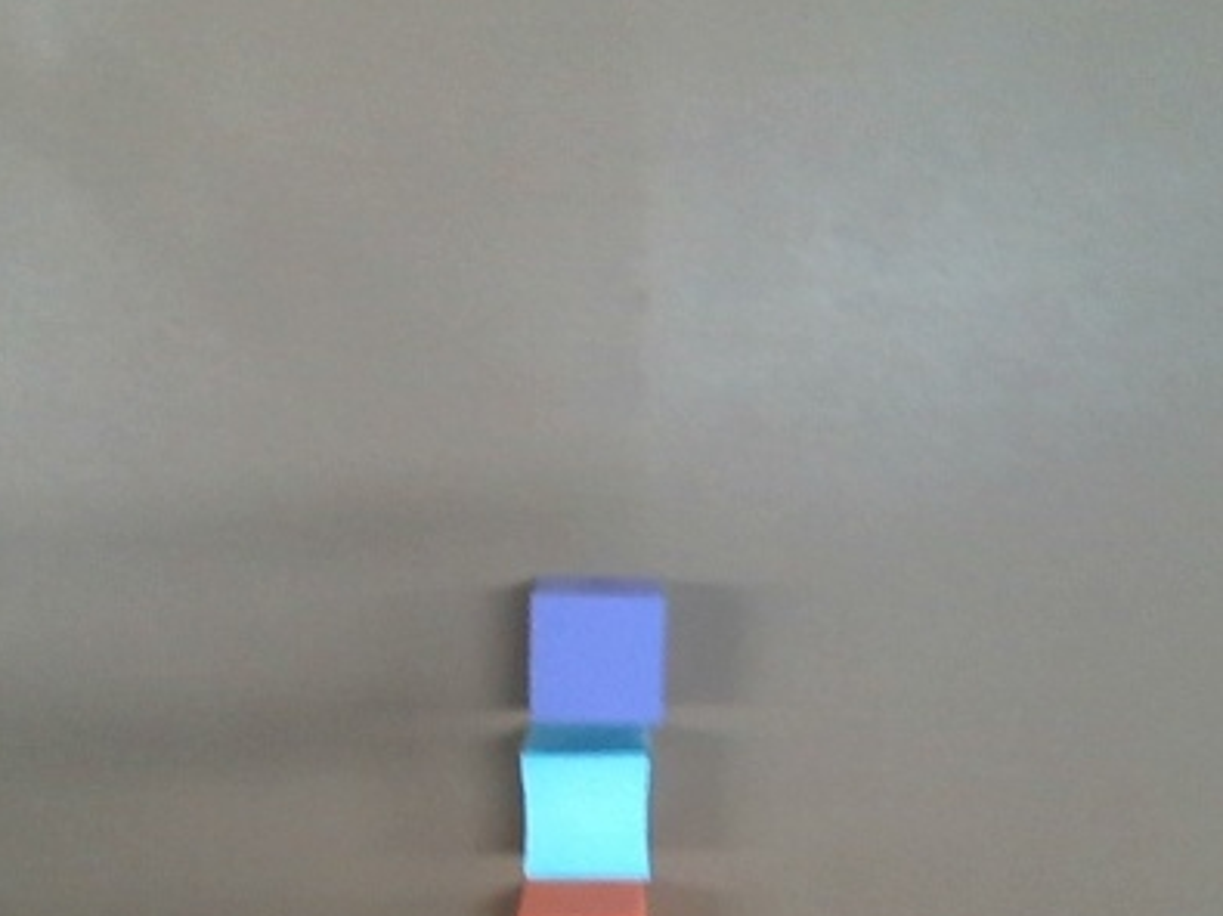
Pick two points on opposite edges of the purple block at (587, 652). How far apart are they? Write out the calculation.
True span ≈ 6.1 cm
Edges: (530, 652), (664, 652)
Span in pixels = 664 - 530 = 134 px
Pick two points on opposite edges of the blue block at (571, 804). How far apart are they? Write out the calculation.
True span ≈ 5.9 cm
Edges: (524, 804), (648, 804)
Span in pixels = 648 - 524 = 124 px
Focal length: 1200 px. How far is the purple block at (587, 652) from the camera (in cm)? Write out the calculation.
Depth = focal length × true span / span in pixels = 1200 × 6.1 / 134 = 54.6 cm
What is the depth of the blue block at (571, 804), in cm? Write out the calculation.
Depth = focal length × true span / span in pixels = 1200 × 5.9 / 124 = 57.1 cm
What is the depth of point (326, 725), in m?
0.63
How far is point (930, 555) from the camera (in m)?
0.59
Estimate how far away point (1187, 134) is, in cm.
54.6
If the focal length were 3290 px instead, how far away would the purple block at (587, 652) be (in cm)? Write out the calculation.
Depth = focal length × true span / span in pixels = 3290 × 6.1 / 134 = 149.8 cm
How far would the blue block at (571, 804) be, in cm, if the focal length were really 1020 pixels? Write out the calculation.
Depth = focal length × true span / span in pixels = 1020 × 5.9 / 124 = 48.5 cm
